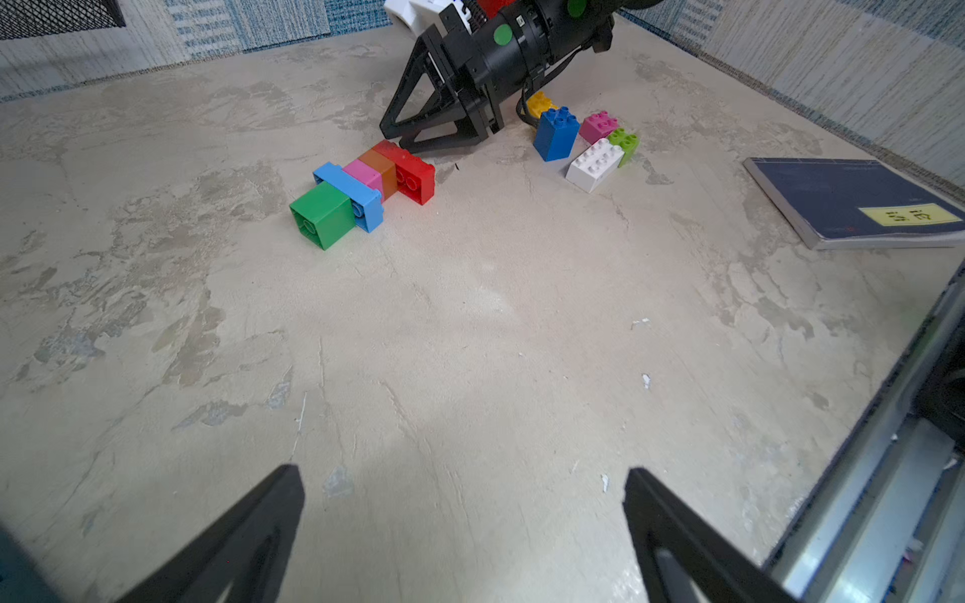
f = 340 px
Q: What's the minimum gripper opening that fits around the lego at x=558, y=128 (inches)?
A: 1.7 inches
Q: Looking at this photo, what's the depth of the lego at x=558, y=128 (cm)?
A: 35.3 centimeters
